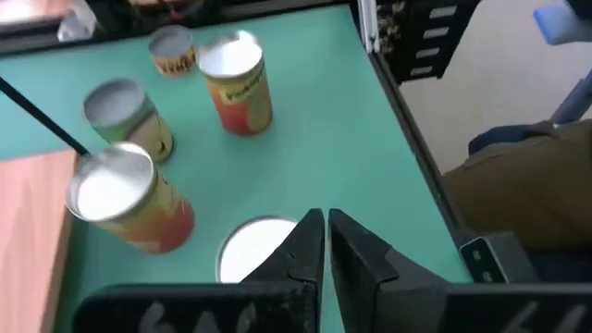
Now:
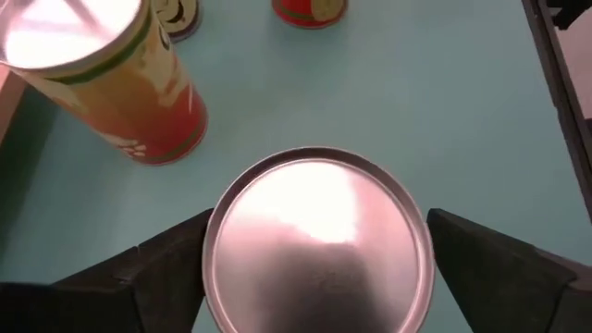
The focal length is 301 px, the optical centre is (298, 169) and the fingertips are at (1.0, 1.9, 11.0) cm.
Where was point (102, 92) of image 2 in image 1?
[139, 220]
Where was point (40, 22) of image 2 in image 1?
[98, 186]
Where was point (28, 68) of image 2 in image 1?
[97, 219]
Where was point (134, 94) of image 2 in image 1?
[154, 216]
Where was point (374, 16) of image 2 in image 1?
[292, 118]
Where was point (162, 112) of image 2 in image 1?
[169, 220]
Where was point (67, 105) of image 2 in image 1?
[114, 231]
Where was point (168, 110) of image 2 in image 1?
[172, 218]
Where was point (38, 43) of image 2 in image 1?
[100, 201]
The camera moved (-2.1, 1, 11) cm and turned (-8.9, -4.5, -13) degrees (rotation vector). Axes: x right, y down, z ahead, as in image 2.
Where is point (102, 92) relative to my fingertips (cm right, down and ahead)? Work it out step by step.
Match in image 1: (139, 220)
Lens distortion: small
With the camera's turn undone = (139, 220) rotated by (8.9, 4.5, 13) degrees = (167, 139)
Disparity in x = 167 - 102 = 65 px
Pixels from centre = 167 - 298 = -131 px
Depth = (focal length * move right - pixels from centre * move ahead) / disparity = (301 * (-2.1) - (-131) * 11) / 65 = (-632.1 - (-1441)) / 65 = 808.9 / 65 = 12.4 cm
Right of the camera = (x - centre x) * depth / focal length = (102 - 298) * 12.4 / 301 = -8.1 cm
Down from the camera = (y - centre y) * depth / focal length = (92 - 169) * 12.4 / 301 = -3.2 cm
Offset = (right, down, depth) - fingertips = (-8.1, -3.2, 12.4) - (1.0, 1.9, 11.0) = (-9.1, -5.1, 1.4) cm
Is that point where the fingertips would close? no
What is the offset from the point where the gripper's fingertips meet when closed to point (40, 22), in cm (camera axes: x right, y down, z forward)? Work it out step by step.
Match in image 1: (98, 186)
Lens distortion: small
With the camera's turn undone = (98, 186) rotated by (8.9, 4.5, 13) degrees = (134, 98)
Disparity in x = 134 - 40 = 94 px
Pixels from centre = 134 - 298 = -164 px
Depth = (focal length * move right - pixels from centre * move ahead) / disparity = (301 * (-2.1) - (-164) * 11) / 94 = (-632.1 - (-1804)) / 94 = 1171.9 / 94 = 12.5 cm
Right of the camera: about -10.9 cm
Down from the camera: about -6.1 cm
Offset = (right, down, depth) - fingertips = (-10.9, -6.1, 12.5) - (1.0, 1.9, 11.0) = (-11.9, -8.0, 1.5) cm
Is that point where the fingertips would close? no
